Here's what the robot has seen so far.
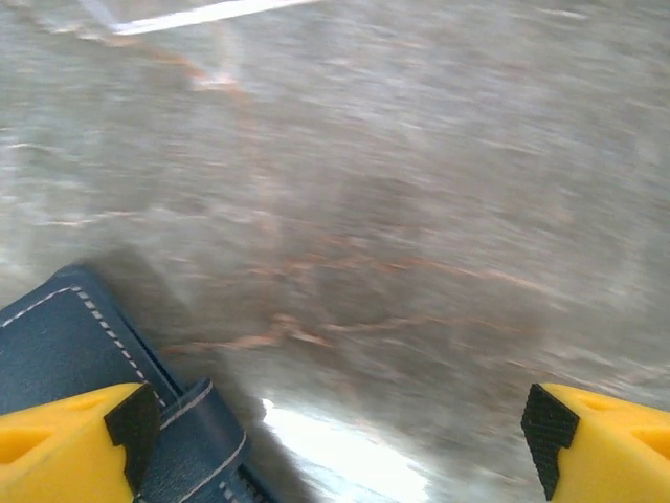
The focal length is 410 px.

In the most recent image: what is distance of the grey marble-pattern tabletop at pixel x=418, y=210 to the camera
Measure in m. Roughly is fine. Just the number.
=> 0.11
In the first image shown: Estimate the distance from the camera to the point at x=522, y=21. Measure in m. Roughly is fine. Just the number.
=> 0.10
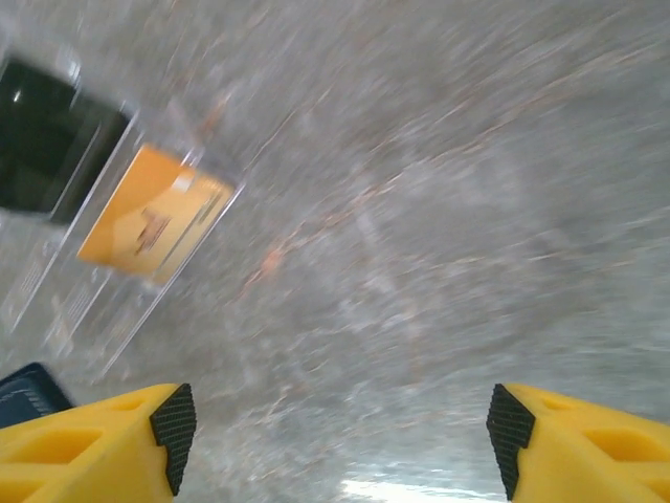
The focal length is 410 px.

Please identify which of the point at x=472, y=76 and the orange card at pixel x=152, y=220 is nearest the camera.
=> point at x=472, y=76
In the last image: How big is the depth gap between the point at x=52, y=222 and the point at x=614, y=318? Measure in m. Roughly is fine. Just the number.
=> 0.09
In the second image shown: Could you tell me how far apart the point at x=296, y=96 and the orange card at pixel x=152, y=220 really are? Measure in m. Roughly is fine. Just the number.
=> 0.11
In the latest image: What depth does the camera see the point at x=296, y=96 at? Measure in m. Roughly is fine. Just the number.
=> 0.22
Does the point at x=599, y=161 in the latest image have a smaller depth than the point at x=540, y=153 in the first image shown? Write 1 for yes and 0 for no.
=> 0
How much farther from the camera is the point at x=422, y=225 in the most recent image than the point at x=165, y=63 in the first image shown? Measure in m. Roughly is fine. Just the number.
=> 0.09
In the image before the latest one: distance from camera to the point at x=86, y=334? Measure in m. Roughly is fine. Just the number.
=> 0.10
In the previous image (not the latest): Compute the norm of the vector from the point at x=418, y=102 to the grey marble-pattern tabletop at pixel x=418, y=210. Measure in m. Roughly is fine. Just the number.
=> 0.03
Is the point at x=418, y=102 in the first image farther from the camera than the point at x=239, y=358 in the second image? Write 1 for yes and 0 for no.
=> 0
